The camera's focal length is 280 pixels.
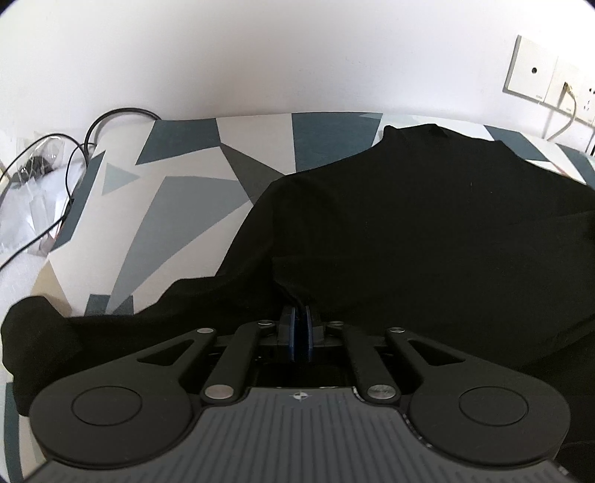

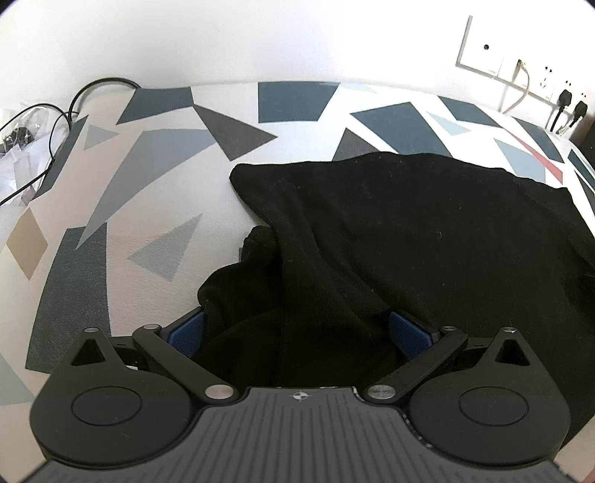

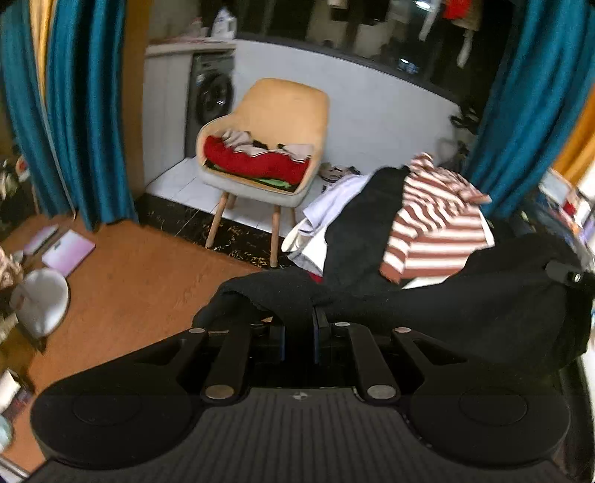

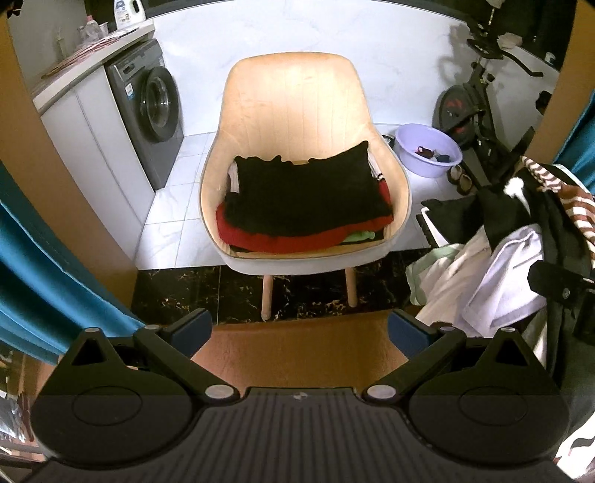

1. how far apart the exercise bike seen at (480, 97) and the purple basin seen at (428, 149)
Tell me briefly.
Roughly 570 mm.
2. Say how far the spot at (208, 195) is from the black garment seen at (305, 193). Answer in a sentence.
The distance is about 247 mm.
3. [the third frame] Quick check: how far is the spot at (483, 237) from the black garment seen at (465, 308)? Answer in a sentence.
They're about 481 mm apart.
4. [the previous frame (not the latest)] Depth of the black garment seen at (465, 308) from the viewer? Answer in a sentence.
I'd estimate 155 mm.
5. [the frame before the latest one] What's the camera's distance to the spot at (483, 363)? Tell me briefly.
Somewhere near 62 mm.
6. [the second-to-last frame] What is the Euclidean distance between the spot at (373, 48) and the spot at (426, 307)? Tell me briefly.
Around 2460 mm.
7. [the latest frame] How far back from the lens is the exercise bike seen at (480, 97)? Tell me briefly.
1335 mm from the camera.
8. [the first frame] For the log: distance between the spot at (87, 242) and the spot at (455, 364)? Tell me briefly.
Close to 309 mm.
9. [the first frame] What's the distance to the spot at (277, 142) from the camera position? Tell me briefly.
276 mm, roughly.
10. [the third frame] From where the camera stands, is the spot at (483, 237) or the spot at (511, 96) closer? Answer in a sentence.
It looks like the spot at (483, 237) is nearer.
